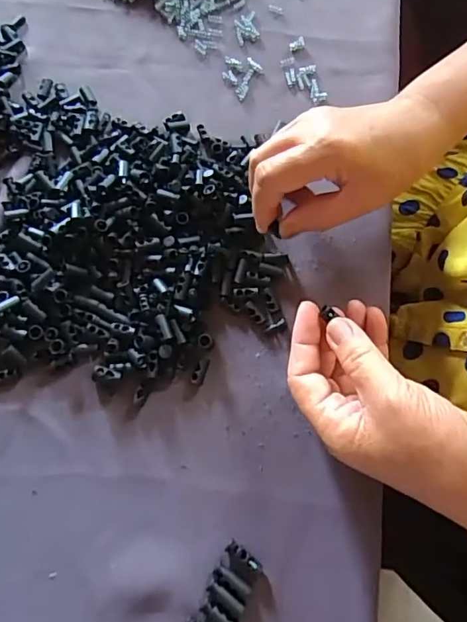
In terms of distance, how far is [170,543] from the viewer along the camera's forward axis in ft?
1.16

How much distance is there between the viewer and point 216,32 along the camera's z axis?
421 millimetres

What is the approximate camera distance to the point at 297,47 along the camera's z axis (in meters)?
0.41

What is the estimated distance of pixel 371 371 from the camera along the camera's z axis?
292 millimetres

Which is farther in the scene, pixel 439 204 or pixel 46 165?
pixel 439 204

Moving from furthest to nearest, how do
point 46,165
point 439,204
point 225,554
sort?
point 439,204 → point 46,165 → point 225,554

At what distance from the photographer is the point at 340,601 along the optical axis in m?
0.34

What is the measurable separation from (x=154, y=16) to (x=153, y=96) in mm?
90

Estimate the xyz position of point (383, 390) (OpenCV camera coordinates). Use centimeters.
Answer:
(8.1, 3.8, 28.4)

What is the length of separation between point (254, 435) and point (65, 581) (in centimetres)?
14.0

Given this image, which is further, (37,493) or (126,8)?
(126,8)

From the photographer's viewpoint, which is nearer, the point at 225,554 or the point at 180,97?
the point at 225,554

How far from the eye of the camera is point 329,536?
1.136 feet

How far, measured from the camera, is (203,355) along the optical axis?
367 millimetres

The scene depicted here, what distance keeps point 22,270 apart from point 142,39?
0.766 ft

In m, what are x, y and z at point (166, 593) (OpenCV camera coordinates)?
(-0.038, 0.159, 0.348)

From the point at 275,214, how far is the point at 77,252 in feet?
0.49

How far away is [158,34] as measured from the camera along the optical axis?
42.7 cm

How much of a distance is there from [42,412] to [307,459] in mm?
180

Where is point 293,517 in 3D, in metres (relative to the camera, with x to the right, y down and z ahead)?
(0.038, 0.121, 0.349)

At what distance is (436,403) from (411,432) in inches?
0.87

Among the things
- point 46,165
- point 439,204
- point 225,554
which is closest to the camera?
point 225,554

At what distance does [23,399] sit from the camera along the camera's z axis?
14.78 inches
